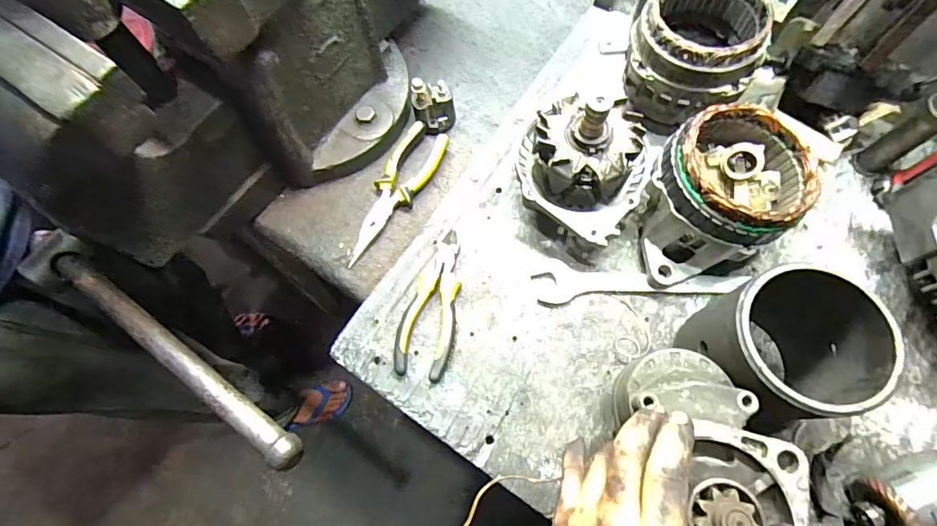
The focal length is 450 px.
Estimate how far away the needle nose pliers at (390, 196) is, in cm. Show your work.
Edge pixels: (447, 134), (348, 268)
Physical size across the line of sight: about 20.2 cm
Size in pixels = sqrt((447 - 348)^2 + (268 - 134)^2) = 167 px
Distance = focal length * physical size / size in pixels = 450 * 20.2 / 167 = 54.4 cm
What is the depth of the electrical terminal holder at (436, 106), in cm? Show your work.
Edge pixels: (437, 80), (437, 134)
Physical size across the line of sight: about 6.8 cm
Size in pixels = 134 - 80 = 54 px
Distance = focal length * physical size / size in pixels = 450 * 6.8 / 54 = 56.7 cm
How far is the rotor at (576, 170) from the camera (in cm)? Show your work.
Edge pixels: (593, 95), (593, 248)
Physical size across the line of sight: about 15.6 cm
Size in pixels = 248 - 95 = 153 px
Distance = focal length * physical size / size in pixels = 450 * 15.6 / 153 = 45.9 cm
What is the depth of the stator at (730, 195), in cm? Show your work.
Edge pixels: (772, 112), (652, 286)
Physical size across the line of sight: about 20.9 cm
Size in pixels = sqrt((772 - 652)^2 + (286 - 112)^2) = 211 px
Distance = focal length * physical size / size in pixels = 450 * 20.9 / 211 = 44.6 cm
